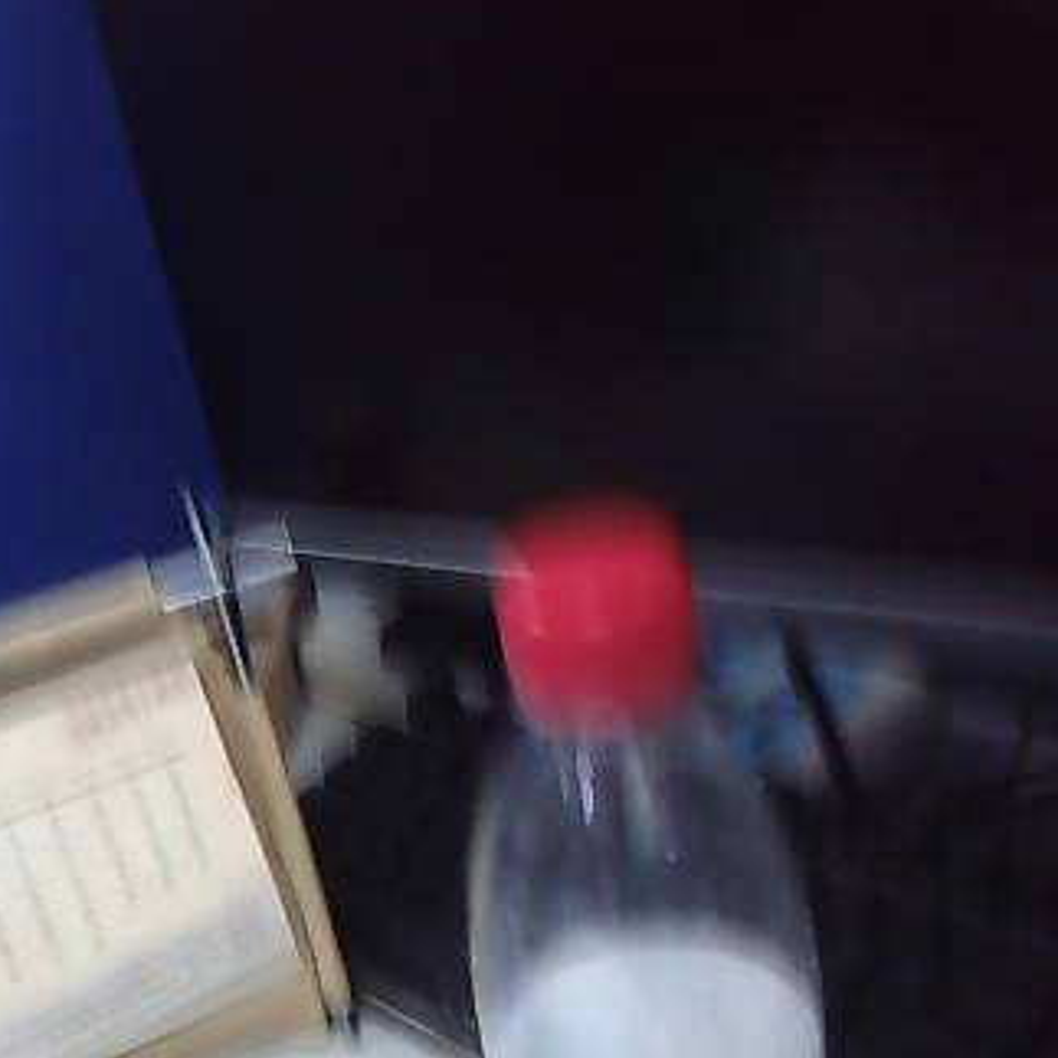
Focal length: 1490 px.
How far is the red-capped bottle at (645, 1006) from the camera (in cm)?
26.2
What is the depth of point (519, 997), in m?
0.263
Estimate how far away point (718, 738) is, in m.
0.253
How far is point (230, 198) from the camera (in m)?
0.448
